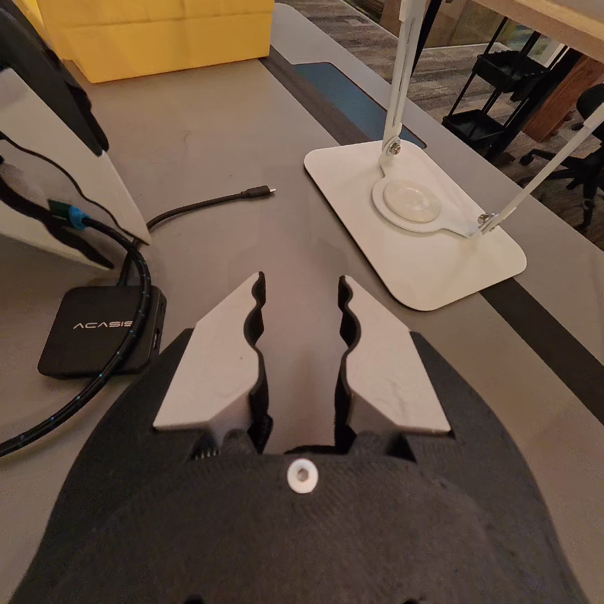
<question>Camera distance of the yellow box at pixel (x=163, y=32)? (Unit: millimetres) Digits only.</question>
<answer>311</answer>
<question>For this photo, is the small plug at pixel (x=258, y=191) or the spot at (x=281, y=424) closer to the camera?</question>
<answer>spot at (x=281, y=424)</answer>
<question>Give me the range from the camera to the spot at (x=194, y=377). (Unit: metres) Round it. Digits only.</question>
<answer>0.07</answer>
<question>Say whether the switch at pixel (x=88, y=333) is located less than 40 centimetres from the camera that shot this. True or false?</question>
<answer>True</answer>
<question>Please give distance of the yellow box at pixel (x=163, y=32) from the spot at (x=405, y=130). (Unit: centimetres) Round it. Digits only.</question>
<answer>33</answer>
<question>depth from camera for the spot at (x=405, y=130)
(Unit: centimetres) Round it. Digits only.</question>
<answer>36</answer>
